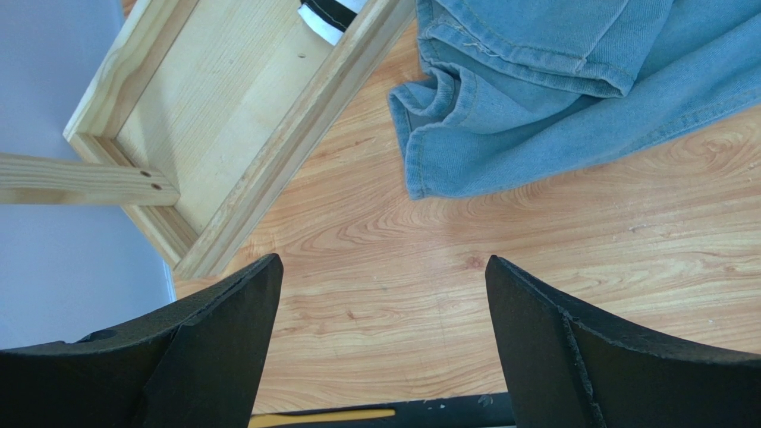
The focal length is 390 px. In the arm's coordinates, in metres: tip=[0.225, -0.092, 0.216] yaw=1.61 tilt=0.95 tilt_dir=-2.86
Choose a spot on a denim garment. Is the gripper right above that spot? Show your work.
Denim garment: at (554, 89)
Where the gripper would land: (459, 246)
Error right in the image ≈ 0.077 m
Error up in the image ≈ 0.126 m
Image right, in the arm's axes = (cos(yaw), sin(yaw)) = (cos(1.61), sin(1.61)) = (-0.039, 0.999)
Image up, in the arm's axes = (-sin(yaw), cos(yaw)) = (-0.999, -0.039)
Move = error right × image right + error up × image up = 0.077 × (-0.039, 0.999) + 0.126 × (-0.999, -0.039) = (-0.129, 0.072) m
New position = tip + move = (0.225, -0.092) + (-0.129, 0.072) = (0.096, -0.020) m
Distance to move = √((-0.129)² + 0.072²) = 0.148 m
Lined up (within 0.02 m)? 0.148 ≥ 0.02, so no
